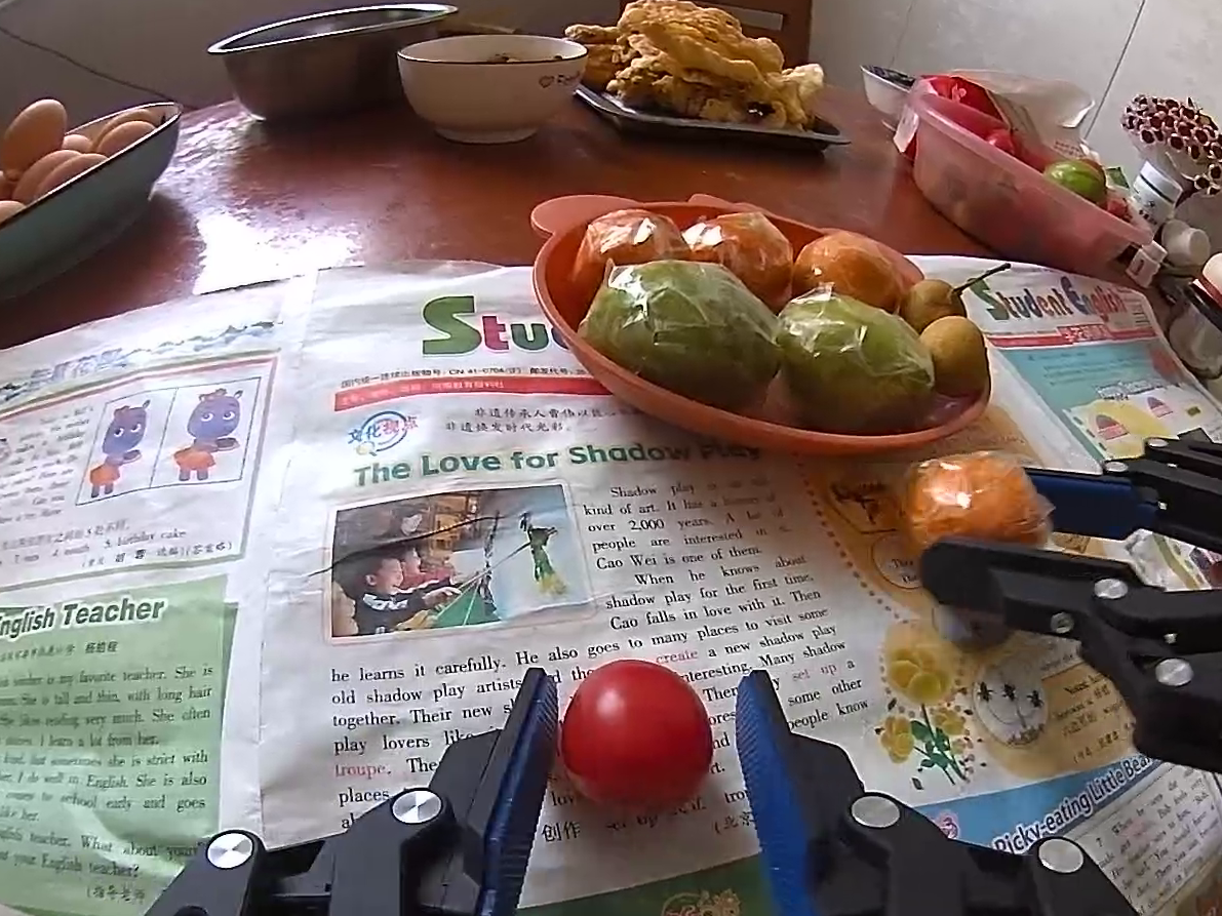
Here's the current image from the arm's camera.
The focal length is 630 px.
Is the breadth of the red tomato at 636,746 smaller than 4.9 centimetres? Return a boolean.
True
How far apart are the newspaper at 480,503 and the red tomato at 636,746 in real space, point to point? (Unit: centimeters) Number only.
7.8
I want to know how far the desk at 357,195 is from the camera. (Unit: centimeters) Number only.
25.6
The red tomato at 636,746 vs the newspaper at 480,503, which is nearer the lens?
red tomato
